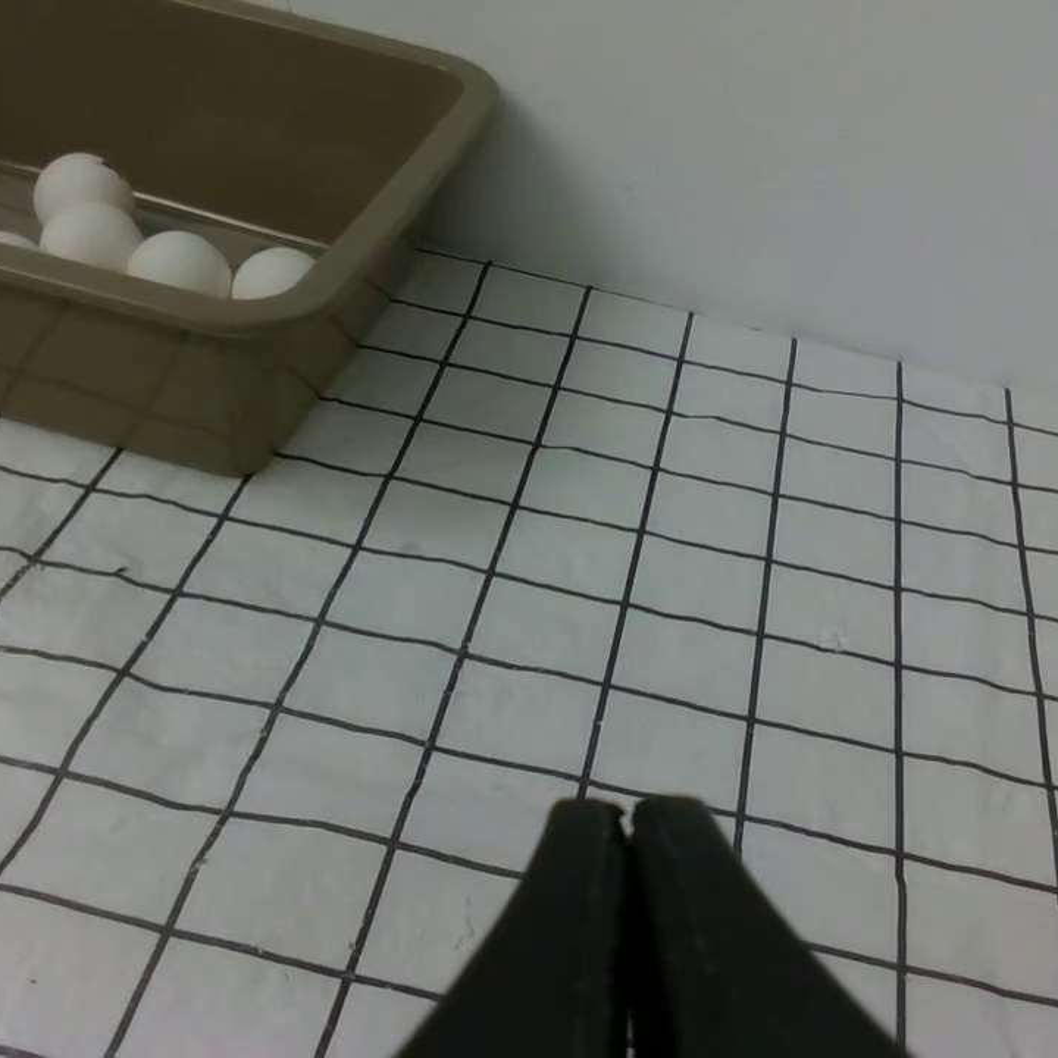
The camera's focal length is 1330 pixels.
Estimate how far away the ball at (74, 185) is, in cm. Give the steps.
True size ≈ 3.6 cm
Edge pixels: (35, 191), (124, 179)
Apparent size = √((124 - 35)² + (191 - 179)²) = 90 px
Depth = focal length · true size / apparent size = 1330 · 3.6 / 90 = 53.2 cm
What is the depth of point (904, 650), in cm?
46.2
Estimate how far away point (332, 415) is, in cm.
51.6
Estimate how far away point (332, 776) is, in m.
0.390
